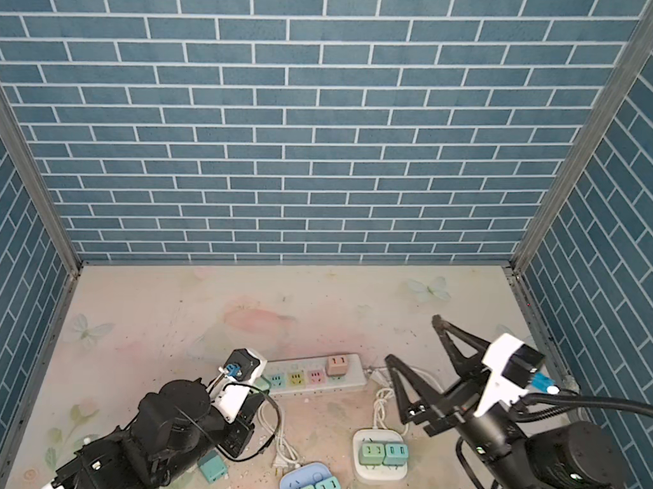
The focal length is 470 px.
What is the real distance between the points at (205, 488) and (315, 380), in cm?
30.0
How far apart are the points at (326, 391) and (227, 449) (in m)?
0.394
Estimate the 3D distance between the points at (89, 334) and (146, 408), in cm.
68.6
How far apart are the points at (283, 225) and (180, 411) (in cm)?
78.2
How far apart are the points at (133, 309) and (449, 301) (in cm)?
78.1
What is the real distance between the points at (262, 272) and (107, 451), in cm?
77.8
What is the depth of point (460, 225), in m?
1.188
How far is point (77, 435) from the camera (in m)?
0.930
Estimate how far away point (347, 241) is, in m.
1.221
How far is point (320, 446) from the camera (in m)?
0.918
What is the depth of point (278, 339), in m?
1.082
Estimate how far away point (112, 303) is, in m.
1.148
